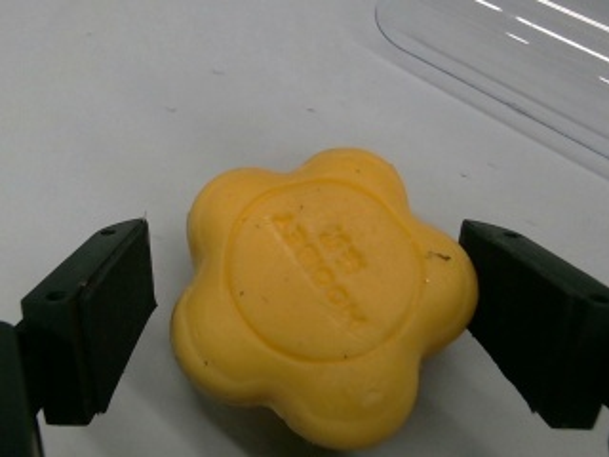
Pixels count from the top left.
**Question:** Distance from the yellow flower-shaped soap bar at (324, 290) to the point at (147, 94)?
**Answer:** approx. 102 millimeters

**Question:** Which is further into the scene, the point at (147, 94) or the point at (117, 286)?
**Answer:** the point at (147, 94)

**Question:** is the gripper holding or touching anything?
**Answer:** It doesn't have a firm grip on anything; the yellow flower-shaped piece is between the jaws, with the right jaw right by it or touching it and a gap on the left.

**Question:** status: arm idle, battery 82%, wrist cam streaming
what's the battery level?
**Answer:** 82%

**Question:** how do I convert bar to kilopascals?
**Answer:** Multiply by 100, since 1 bar is 100 kPa.

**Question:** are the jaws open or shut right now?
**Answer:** open

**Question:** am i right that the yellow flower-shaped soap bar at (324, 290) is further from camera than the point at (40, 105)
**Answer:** no

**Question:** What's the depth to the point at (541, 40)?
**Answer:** approx. 160 millimeters

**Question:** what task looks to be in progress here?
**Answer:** grasping or releasing a yellow flower-shaped object

